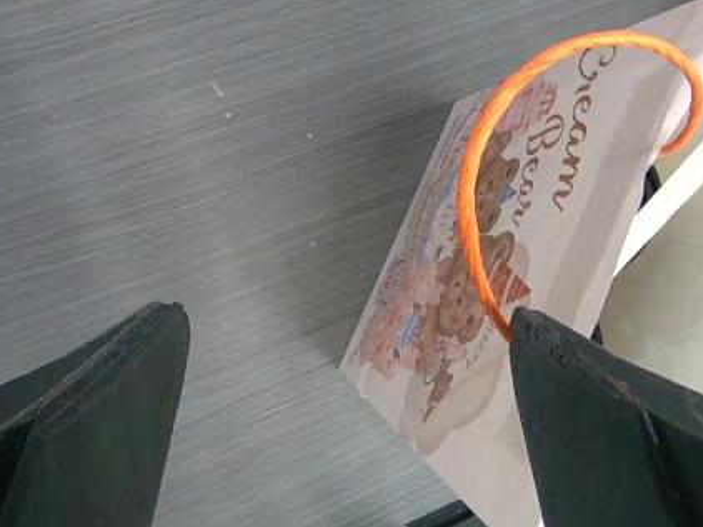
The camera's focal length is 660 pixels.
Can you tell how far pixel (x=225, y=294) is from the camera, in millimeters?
436 mm.
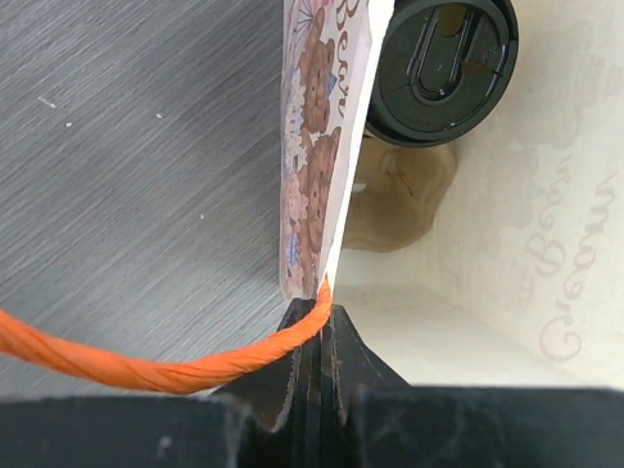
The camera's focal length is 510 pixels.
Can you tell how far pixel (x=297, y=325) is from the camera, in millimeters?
115 mm.
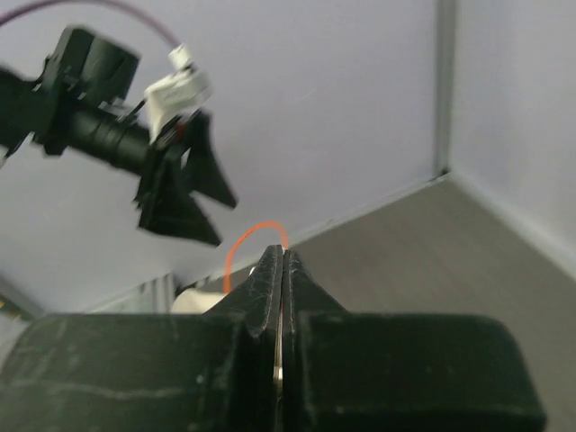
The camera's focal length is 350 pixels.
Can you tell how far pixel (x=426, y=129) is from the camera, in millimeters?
823 mm.
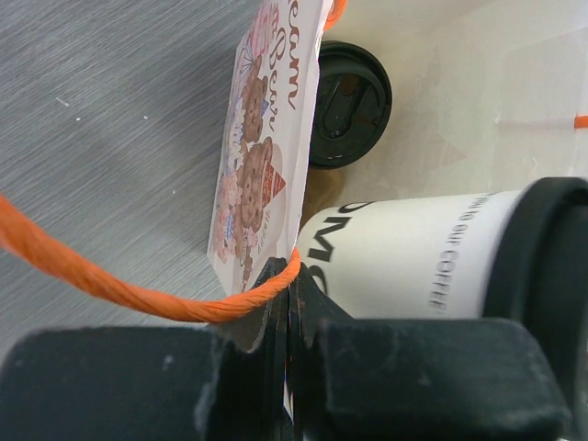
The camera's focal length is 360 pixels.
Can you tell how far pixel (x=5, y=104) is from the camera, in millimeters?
297 mm.
